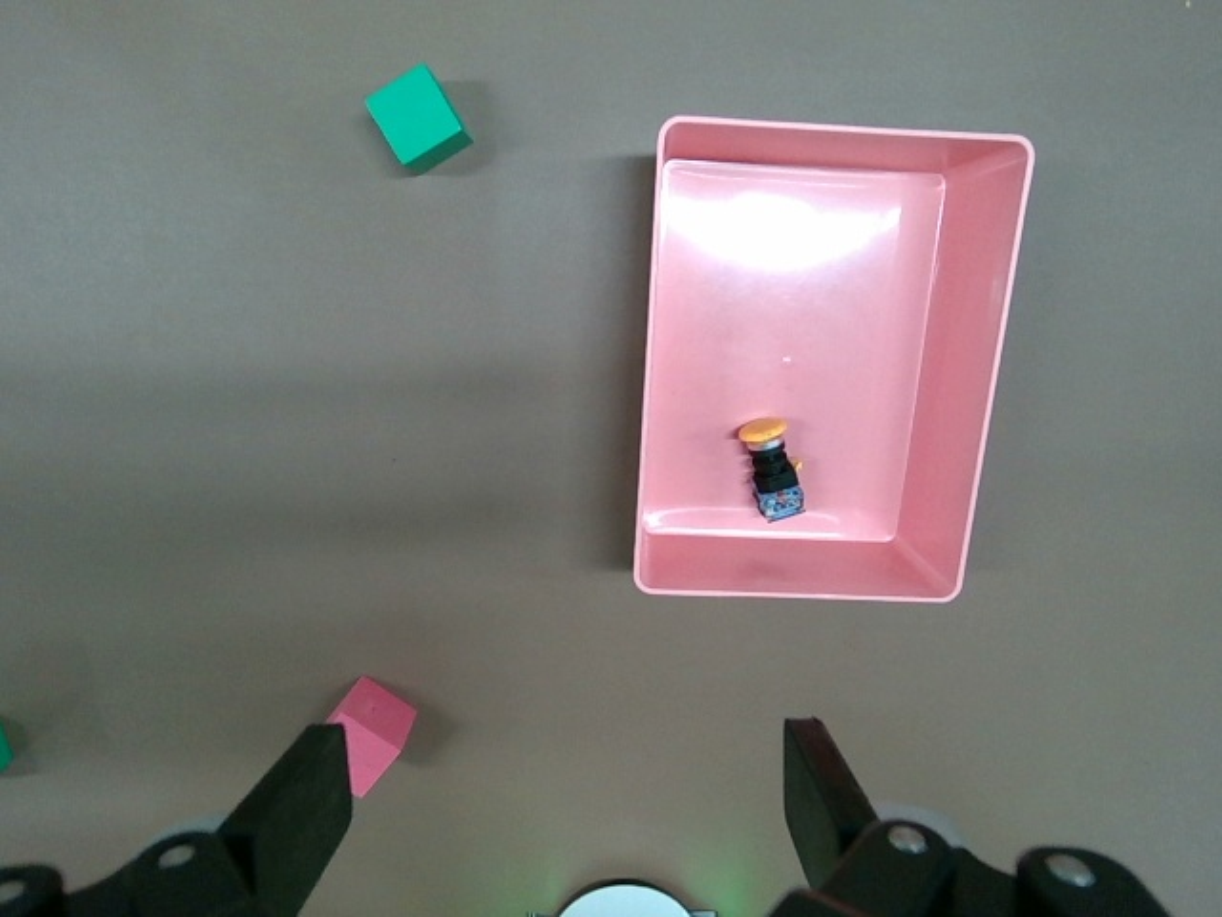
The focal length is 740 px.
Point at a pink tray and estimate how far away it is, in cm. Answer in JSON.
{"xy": [833, 262], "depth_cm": 57.3}
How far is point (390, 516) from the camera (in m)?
0.620
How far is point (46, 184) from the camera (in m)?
0.548
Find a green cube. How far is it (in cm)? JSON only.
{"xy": [413, 113], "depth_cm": 49.5}
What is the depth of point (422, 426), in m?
0.601
